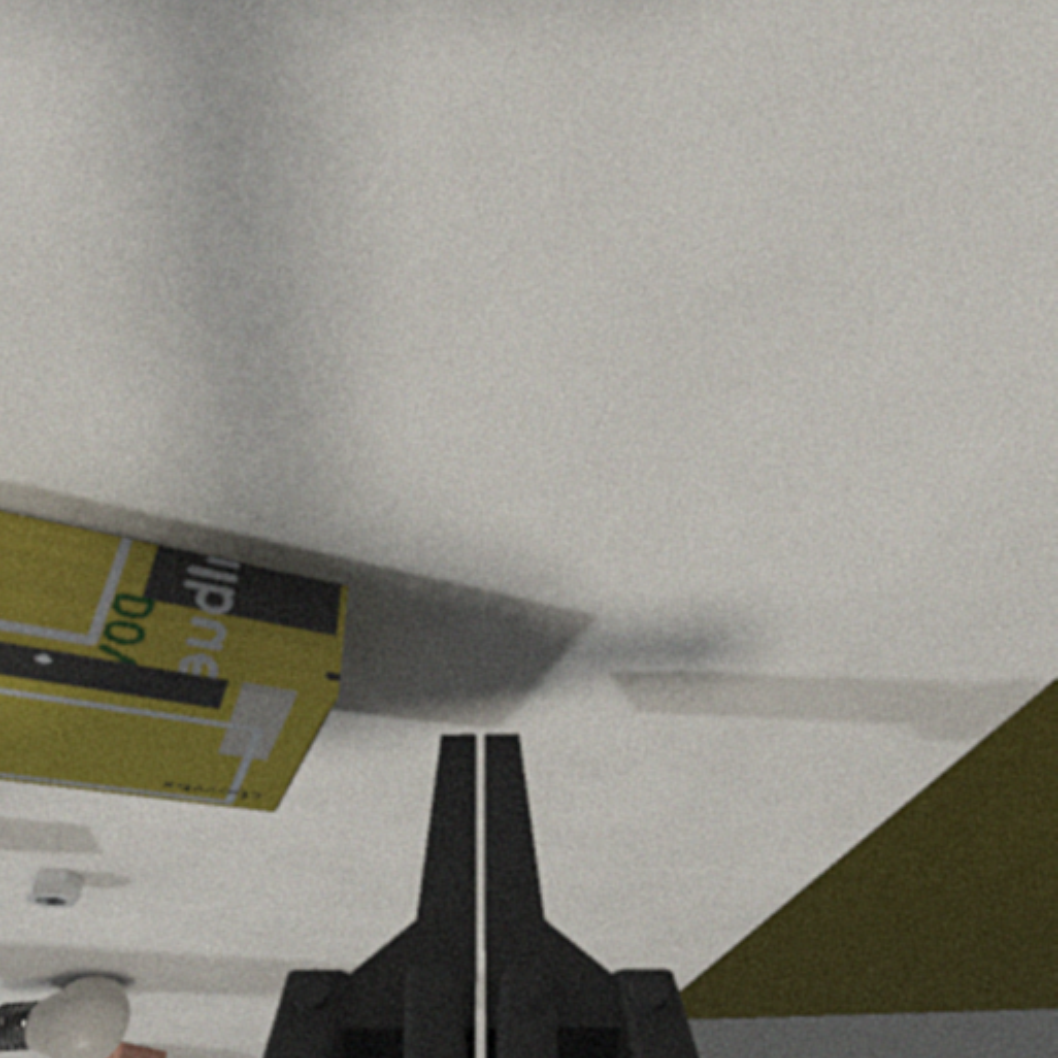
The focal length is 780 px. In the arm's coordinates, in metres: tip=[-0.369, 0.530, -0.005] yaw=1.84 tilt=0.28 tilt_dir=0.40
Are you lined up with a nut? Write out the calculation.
Nut: at (54, 887)
Spot straight below the gripper: (476, 669)
Gap right in the image ≈ -0.119 m
Gap up in the image ≈ -0.098 m
Image right, in the arm's axes = (cos(yaw), sin(yaw)) = (cos(1.84), sin(1.84)) = (-0.266, 0.964)
Image up, in the arm's axes = (-sin(yaw), cos(yaw)) = (-0.964, -0.266)
Move = gap right * image right + gap up * image up = -0.119 * (-0.266, 0.964) + (-0.098) * (-0.964, -0.266) = (0.126, -0.089) m
Goal = tip + move = (-0.369, 0.530) + (0.126, -0.089) = (-0.243, 0.441) m
Distance to move = sqrt(0.126^2 + (-0.089)^2) = 0.154 m
Lined up (within 0.02 m)? 0.154 >= 0.02, so no
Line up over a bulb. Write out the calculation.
Bulb: at (64, 1023)
Spot straight below the gripper: (476, 669)
Gap right in the image ≈ -0.154 m
Gap up in the image ≈ -0.205 m
Image right, in the arm's axes = (cos(yaw), sin(yaw)) = (cos(1.84), sin(1.84)) = (-0.266, 0.964)
Image up, in the arm's axes = (-sin(yaw), cos(yaw)) = (-0.964, -0.266)
Move = gap right * image right + gap up * image up = -0.154 * (-0.266, 0.964) + (-0.205) * (-0.964, -0.266) = (0.239, -0.094) m
Goal = tip + move = (-0.369, 0.530) + (0.239, -0.094) = (-0.130, 0.436) m
Distance to move = sqrt(0.239^2 + (-0.094)^2) = 0.257 m
Lined up to begin with (within 0.02 m)? 0.257 >= 0.02, so no
